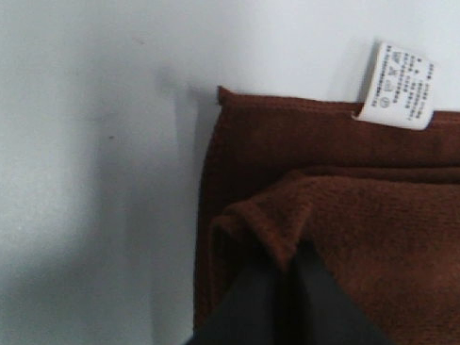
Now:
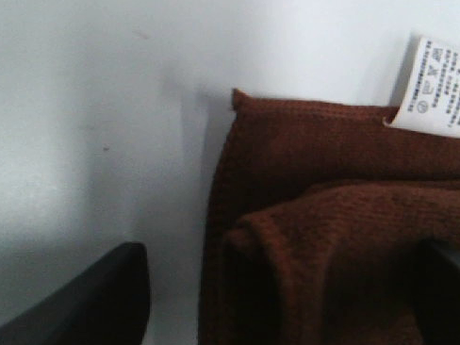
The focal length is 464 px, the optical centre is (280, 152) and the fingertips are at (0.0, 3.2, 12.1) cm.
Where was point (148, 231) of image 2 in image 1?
[148, 212]
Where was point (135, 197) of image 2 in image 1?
[136, 183]
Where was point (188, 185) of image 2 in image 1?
[182, 170]
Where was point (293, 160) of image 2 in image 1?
[273, 148]
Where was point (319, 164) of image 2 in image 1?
[296, 152]
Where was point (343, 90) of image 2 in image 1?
[316, 86]
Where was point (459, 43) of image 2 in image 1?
[418, 46]
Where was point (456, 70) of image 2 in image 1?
[413, 70]
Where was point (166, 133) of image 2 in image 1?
[162, 125]
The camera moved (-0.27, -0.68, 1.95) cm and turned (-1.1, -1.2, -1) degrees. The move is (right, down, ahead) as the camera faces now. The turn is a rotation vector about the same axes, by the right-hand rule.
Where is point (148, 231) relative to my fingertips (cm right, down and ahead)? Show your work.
In image 1: (148, 212)
Lens distortion: small
Corrected for the turn = (148, 212) rotated by (1.1, 1.2, 1) degrees = (158, 200)
Disparity in y = 200 - 231 = -31 px
Pixels from centre = 200 - 152 = 48 px
Depth = (focal length * move down - pixels from centre * move ahead) / disparity = (464 * (-0.68) - 48 * 1.95) / (-31) = (-315.52 - 93.6) / (-31) = -409.12 / (-31) = 13.2 cm
Right of the camera = (x - centre x) * depth / focal length = (148 - 280) * 13.2 / 464 = -3.8 cm
Down from the camera = (y - centre y) * depth / focal length = (231 - 152) * 13.2 / 464 = 2.2 cm
From the fingertips = (right, down, depth) - fingertips = (-3.8, 2.2, 13.2) - (0.0, 3.2, 12.1) = (-3.8, -1.0, 1.1) cm
Would closing now pinch that exact spot? maybe
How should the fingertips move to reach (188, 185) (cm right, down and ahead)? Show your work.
In image 1: (182, 170)
Lens distortion: small
Corrected for the turn = (182, 170) rotated by (1.1, 1.2, 1) degrees = (192, 159)
Disparity in y = 159 - 185 = -26 px
Pixels from centre = 159 - 152 = 7 px
Depth = (focal length * move down - pixels from centre * move ahead) / disparity = (464 * (-0.68) - 7 * 1.95) / (-26) = (-315.52 - 13.65) / (-26) = -329.17 / (-26) = 12.7 cm
Right of the camera = (x - centre x) * depth / focal length = (188 - 280) * 12.7 / 464 = -2.5 cm
Down from the camera = (y - centre y) * depth / focal length = (185 - 152) * 12.7 / 464 = 0.9 cm
From the fingertips = (right, down, depth) - fingertips = (-2.5, 0.9, 12.7) - (0.0, 3.2, 12.1) = (-2.5, -2.3, 0.6) cm
Would closing now pinch that exact spot? no
